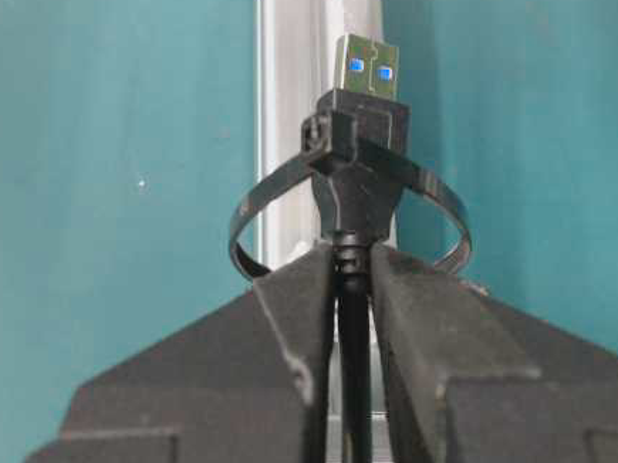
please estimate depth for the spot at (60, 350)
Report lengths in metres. 0.216
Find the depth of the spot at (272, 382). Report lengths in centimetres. 8.2
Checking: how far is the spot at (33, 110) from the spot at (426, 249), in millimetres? 109
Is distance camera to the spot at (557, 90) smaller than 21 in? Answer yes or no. Yes
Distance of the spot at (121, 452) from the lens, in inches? 2.8
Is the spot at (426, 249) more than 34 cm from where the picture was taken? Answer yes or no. No
